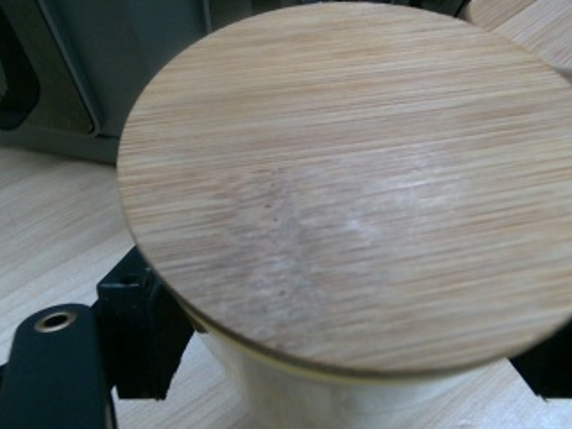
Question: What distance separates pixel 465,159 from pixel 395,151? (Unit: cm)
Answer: 1.1 cm

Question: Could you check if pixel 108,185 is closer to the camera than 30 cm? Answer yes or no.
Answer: Yes

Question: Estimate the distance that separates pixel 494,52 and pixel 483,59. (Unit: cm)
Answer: 0.4 cm

